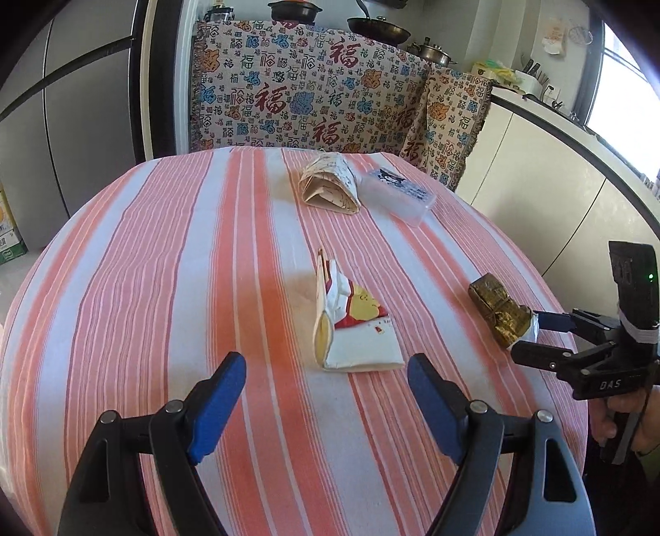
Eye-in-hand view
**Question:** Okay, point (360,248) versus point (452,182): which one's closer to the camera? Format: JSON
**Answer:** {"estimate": "point (360,248)"}

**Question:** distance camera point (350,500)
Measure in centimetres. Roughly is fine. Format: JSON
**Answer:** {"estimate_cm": 9}

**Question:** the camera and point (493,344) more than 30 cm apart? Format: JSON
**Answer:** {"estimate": false}

